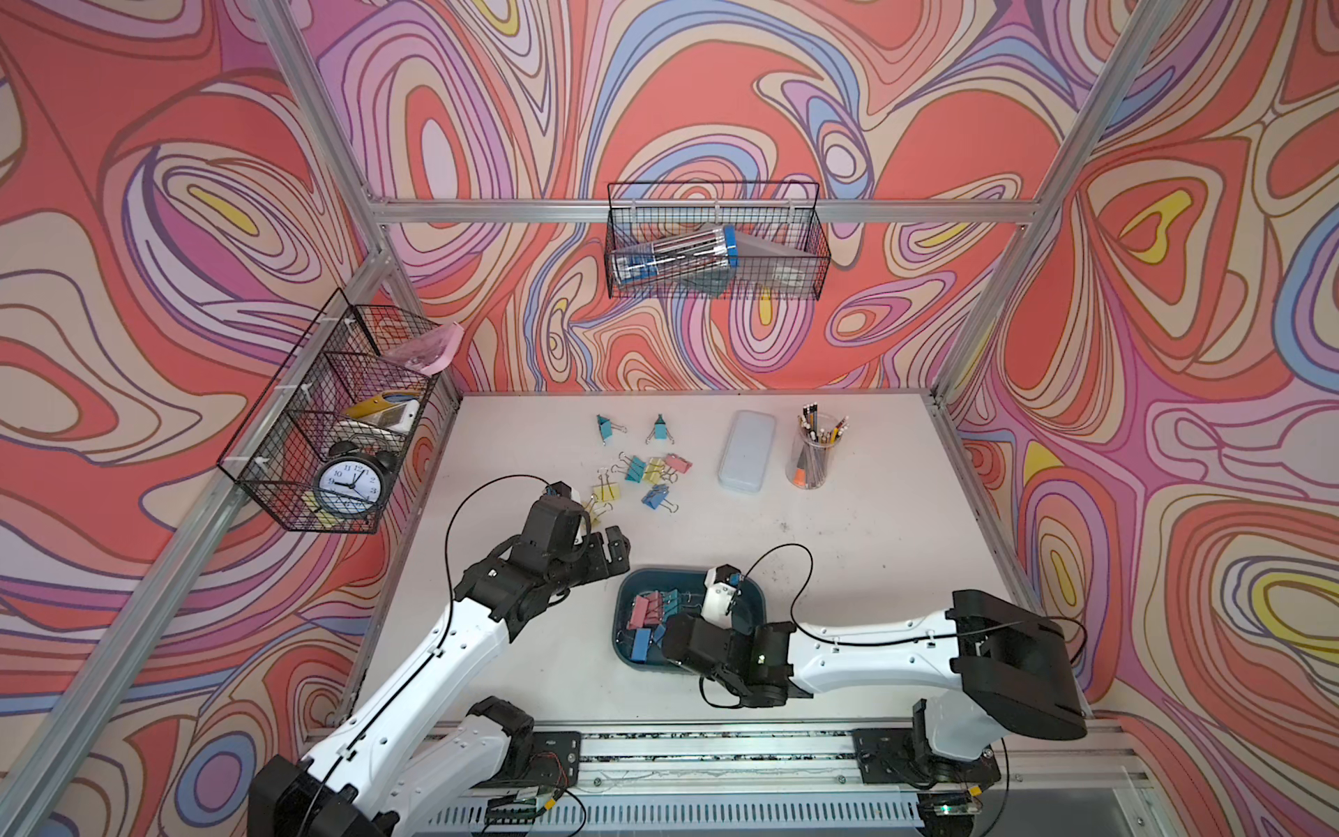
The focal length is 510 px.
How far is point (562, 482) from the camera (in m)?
0.732
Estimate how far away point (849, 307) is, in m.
1.097
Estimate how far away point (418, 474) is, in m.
1.108
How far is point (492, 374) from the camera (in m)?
1.216
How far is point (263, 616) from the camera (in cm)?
70.0
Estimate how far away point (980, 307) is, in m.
1.079
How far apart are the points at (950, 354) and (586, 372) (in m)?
0.859
